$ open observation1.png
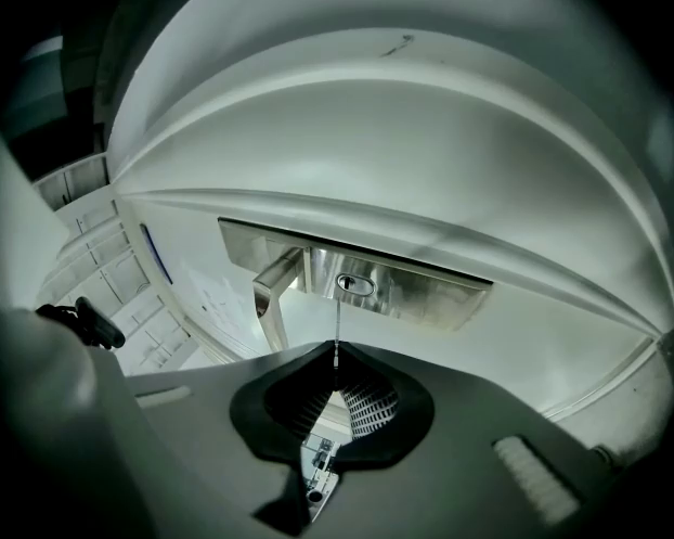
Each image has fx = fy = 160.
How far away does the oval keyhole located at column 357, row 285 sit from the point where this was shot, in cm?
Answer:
15.7
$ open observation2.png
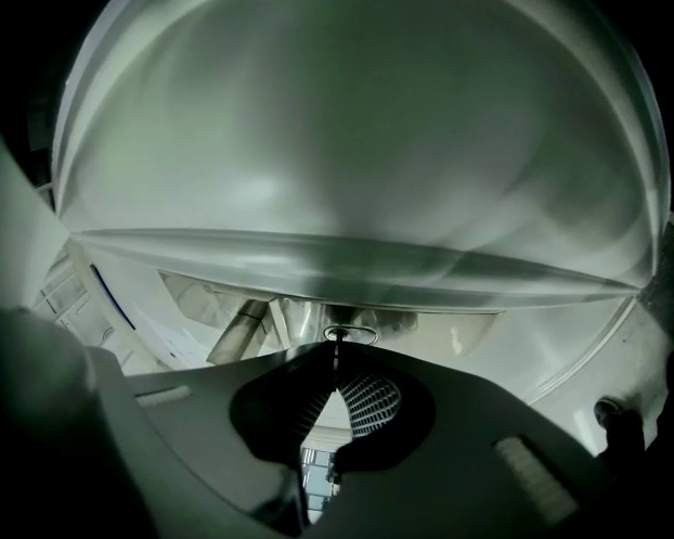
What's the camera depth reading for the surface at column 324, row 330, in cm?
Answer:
11.8
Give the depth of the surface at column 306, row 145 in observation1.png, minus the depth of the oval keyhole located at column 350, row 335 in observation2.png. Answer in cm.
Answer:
-4.6
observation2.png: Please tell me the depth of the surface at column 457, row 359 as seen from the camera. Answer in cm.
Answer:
13.2
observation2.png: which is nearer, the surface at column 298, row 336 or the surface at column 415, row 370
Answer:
surface at column 415, row 370
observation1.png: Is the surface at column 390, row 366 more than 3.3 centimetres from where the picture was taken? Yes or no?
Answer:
Yes
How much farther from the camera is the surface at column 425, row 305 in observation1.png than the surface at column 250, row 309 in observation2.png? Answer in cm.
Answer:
2.6
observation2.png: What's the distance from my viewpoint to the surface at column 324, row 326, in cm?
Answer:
11.6
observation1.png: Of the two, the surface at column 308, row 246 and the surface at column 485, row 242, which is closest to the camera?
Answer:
surface at column 485, row 242
